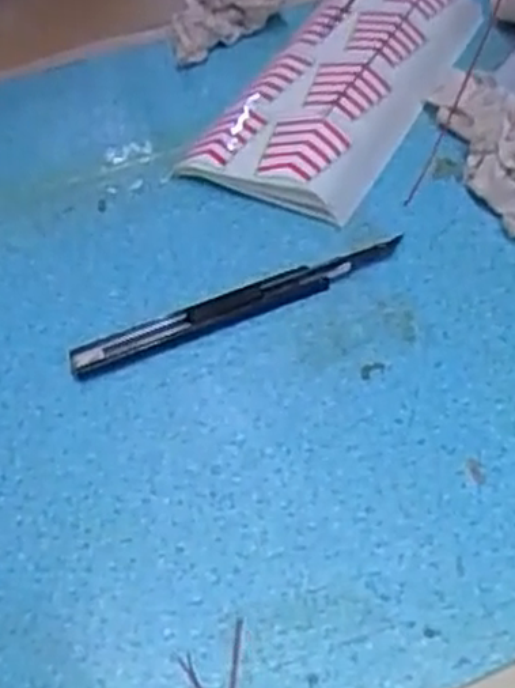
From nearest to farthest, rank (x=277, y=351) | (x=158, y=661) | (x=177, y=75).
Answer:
(x=158, y=661), (x=277, y=351), (x=177, y=75)

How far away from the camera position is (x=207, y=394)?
1.382 feet

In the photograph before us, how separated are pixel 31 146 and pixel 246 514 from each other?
0.275 metres

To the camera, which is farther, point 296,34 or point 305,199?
point 296,34

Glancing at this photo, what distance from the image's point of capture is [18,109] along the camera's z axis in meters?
0.576

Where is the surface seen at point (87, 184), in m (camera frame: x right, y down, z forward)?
(-0.090, -0.085, 0.515)

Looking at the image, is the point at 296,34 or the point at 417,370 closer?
the point at 417,370

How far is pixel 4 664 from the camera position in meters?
0.348

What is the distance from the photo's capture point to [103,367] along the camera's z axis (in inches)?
17.06

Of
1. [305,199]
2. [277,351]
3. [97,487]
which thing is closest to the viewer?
[97,487]

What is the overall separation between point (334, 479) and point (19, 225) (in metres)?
0.222

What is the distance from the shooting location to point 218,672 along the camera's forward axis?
341 mm

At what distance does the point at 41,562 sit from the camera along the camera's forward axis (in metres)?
0.376

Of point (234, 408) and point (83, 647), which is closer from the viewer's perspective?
point (83, 647)

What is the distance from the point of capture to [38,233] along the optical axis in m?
0.498

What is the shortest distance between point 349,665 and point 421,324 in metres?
0.159

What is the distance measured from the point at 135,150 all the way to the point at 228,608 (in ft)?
0.893

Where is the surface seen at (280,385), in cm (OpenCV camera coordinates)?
(1.0, 1.8, 42.1)

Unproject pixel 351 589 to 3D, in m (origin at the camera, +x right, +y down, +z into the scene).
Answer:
(0.034, 0.089, 0.358)

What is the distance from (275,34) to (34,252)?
0.708ft

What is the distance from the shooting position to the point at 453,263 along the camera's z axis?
46.2cm

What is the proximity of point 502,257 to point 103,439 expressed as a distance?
0.203 meters

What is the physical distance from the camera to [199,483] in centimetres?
39.3
